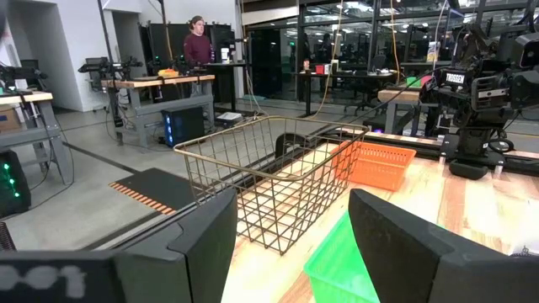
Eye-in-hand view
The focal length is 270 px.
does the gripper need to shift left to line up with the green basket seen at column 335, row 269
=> no
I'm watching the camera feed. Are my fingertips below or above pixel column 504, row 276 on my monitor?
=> above
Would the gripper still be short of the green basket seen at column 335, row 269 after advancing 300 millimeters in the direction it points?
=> no
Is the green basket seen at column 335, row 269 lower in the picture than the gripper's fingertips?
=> yes
